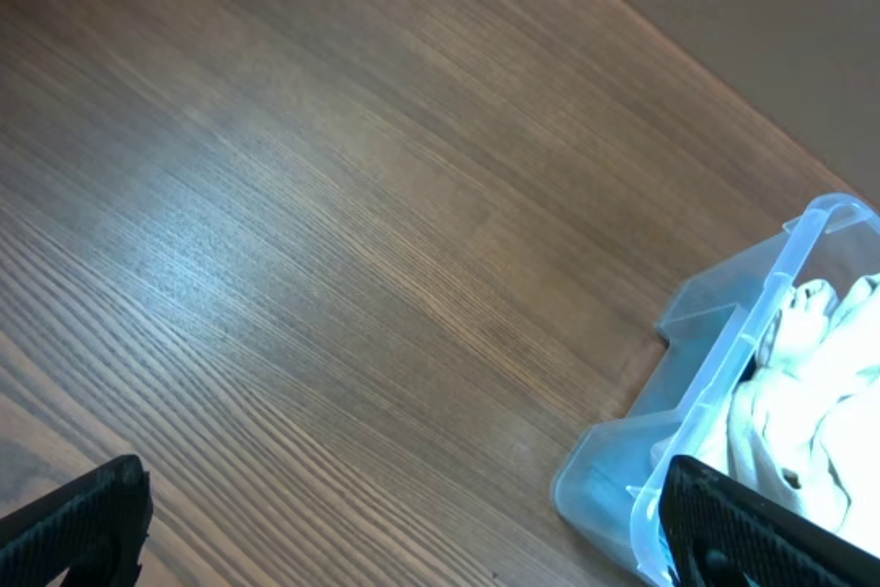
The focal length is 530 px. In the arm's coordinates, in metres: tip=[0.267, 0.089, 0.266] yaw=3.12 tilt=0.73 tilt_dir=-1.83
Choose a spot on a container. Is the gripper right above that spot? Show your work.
Container: at (838, 245)
Where the gripper would land: (320, 444)
Offset right in the image ≈ 0.330 m
Offset up in the image ≈ 0.131 m
Image right, in the arm's axes = (cos(yaw), sin(yaw)) = (cos(3.12), sin(3.12)) = (-1.000, 0.022)
Image up, in the arm's axes = (-sin(yaw), cos(yaw)) = (-0.022, -1.000)
Move = offset right × image right + offset up × image up = 0.330 × (-1.000, 0.022) + 0.131 × (-0.022, -1.000) = (-0.333, -0.124) m
Goal = tip + move = (0.267, 0.089) + (-0.333, -0.124) = (-0.066, -0.035) m
Length of the move = √((-0.333)² + (-0.124)²) = 0.355 m
Lined up (within 0.02 m)? 0.355 ≥ 0.02, so no
